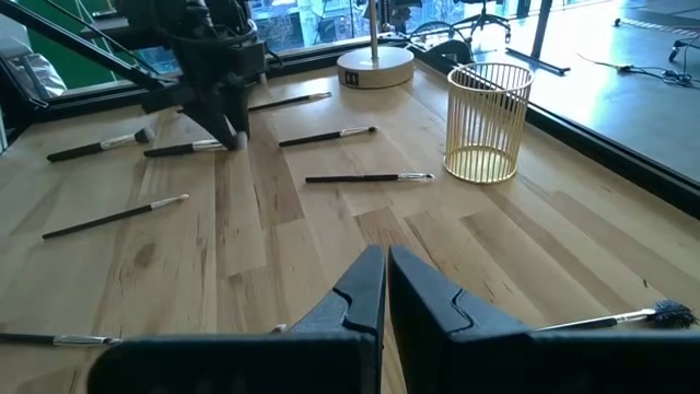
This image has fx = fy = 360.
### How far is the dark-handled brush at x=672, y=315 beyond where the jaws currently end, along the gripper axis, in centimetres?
~9.3 centimetres

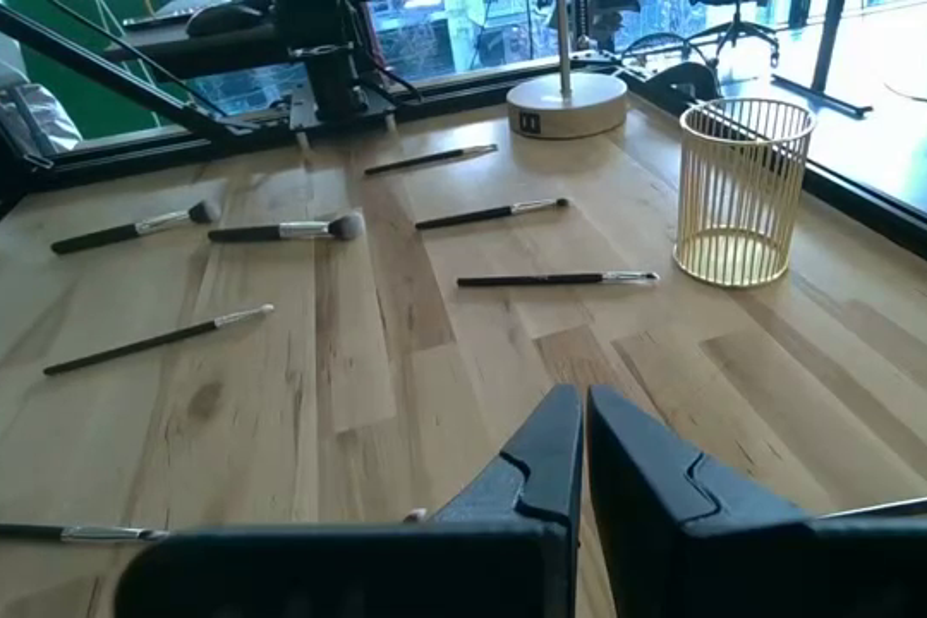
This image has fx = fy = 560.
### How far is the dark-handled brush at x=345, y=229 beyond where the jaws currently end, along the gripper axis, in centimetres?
~36.5 centimetres

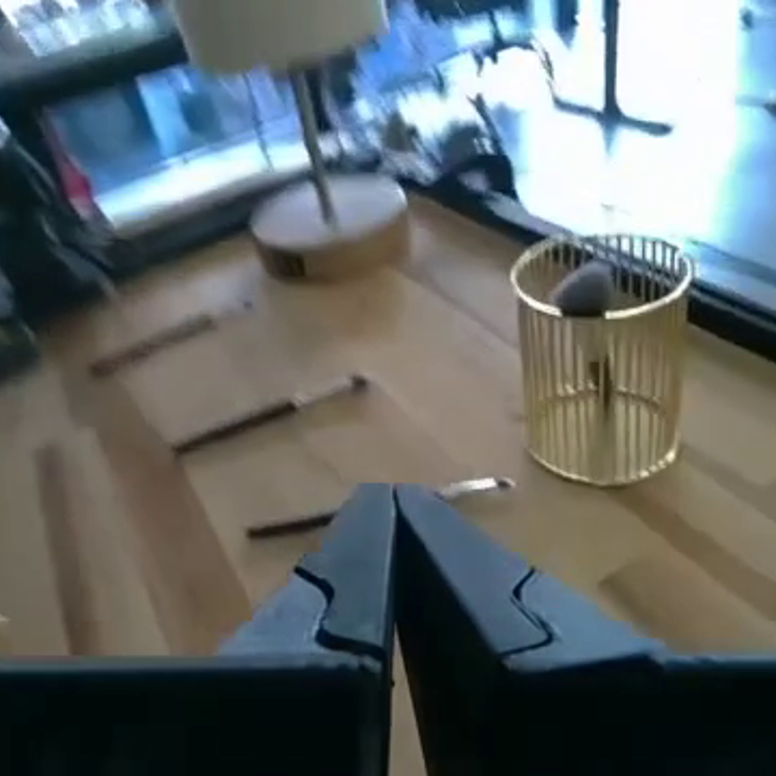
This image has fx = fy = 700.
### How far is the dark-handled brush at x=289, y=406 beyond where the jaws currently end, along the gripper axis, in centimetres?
~32.3 centimetres

